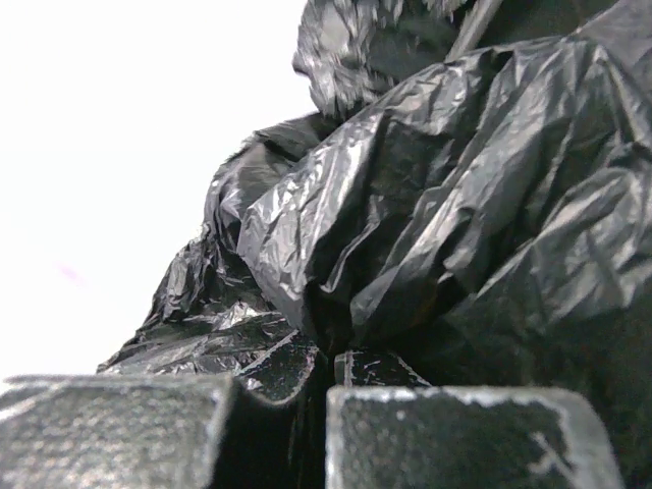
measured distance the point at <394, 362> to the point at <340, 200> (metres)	0.035
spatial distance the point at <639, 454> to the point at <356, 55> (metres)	0.128
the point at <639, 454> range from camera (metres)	0.087
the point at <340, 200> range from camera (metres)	0.094
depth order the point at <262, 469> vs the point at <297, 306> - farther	point at <297, 306>
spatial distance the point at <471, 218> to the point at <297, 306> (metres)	0.042
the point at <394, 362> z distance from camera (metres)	0.085
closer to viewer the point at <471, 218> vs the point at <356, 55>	point at <471, 218>
